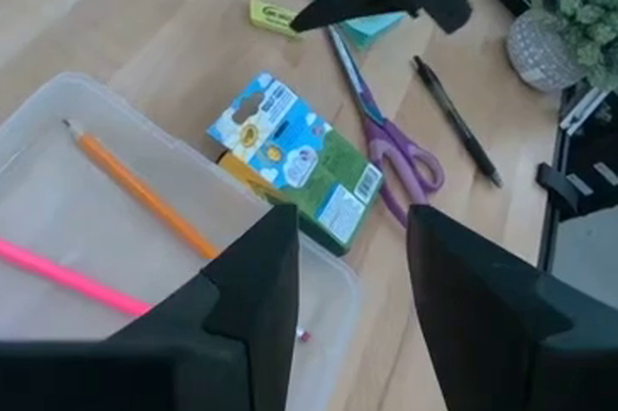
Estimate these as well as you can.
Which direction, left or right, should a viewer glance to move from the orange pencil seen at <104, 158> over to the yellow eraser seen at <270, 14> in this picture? Right
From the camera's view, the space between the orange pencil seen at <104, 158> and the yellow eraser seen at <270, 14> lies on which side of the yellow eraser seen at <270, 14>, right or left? Left
